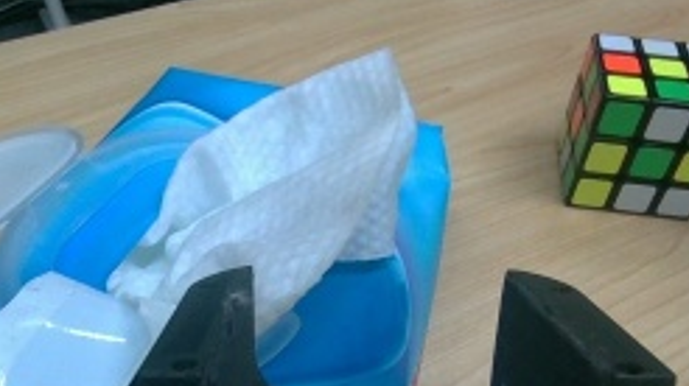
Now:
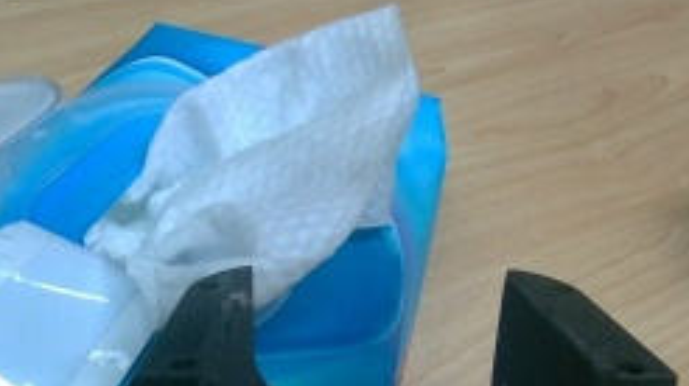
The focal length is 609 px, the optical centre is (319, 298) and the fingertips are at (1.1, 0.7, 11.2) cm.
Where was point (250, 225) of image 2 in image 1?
[249, 260]
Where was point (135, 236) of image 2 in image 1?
[153, 277]
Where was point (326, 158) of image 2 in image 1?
[323, 195]
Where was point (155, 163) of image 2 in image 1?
[170, 207]
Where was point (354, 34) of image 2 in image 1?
[351, 78]
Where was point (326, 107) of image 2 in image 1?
[326, 148]
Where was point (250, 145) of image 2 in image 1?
[258, 187]
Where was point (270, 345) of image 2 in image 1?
[282, 378]
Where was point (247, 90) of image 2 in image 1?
[254, 136]
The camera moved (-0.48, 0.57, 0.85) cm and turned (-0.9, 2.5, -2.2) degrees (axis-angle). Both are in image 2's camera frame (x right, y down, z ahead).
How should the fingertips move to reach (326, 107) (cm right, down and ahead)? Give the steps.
Match in image 1: (326, 148)
Lens distortion: small
Corrected for the turn = (326, 148) rotated by (0.9, -2.5, 2.2) degrees = (305, 138)
Disparity in y = 138 − 107 = 31 px
Pixels from centre = 138 − 298 = -160 px
Depth = (focal length × move down − pixels from centre × move ahead) / disparity = (609 × 0.57 − (-160) × 0.85) / 31 = (347.13 − (-136)) / 31 = 483.13 / 31 = 15.6 cm
Right of the camera = (x − centre x) × depth / focal length = (326 − 319) × 15.6 / 609 = 0.2 cm
Down from the camera = (y − centre y) × depth / focal length = (107 − 298) × 15.6 / 609 = -4.9 cm
From the fingertips = (right, down, depth) − fingertips = (0.2, -4.9, 15.6) − (1.1, 0.7, 11.2) = (-0.9, -5.6, 4.4) cm
Would closing now pinch that exact spot? no
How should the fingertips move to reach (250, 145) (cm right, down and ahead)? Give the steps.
Match in image 1: (258, 187)
Lens distortion: small
Corrected for the turn = (258, 187) rotated by (0.9, -2.5, 2.2) degrees = (235, 174)
Disparity in y = 174 − 145 = 29 px
Pixels from centre = 174 − 298 = -124 px
Depth = (focal length × move down − pixels from centre × move ahead) / disparity = (609 × 0.57 − (-124) × 0.85) / 29 = (347.13 − (-105.4)) / 29 = 452.53 / 29 = 15.6 cm
Right of the camera = (x − centre x) × depth / focal length = (250 − 319) × 15.6 / 609 = -1.8 cm
Down from the camera = (y − centre y) × depth / focal length = (145 − 298) × 15.6 / 609 = -3.9 cm
From the fingertips = (right, down, depth) − fingertips = (-1.8, -3.9, 15.6) − (1.1, 0.7, 11.2) = (-2.9, -4.6, 4.4) cm
Would closing now pinch that exact spot? no
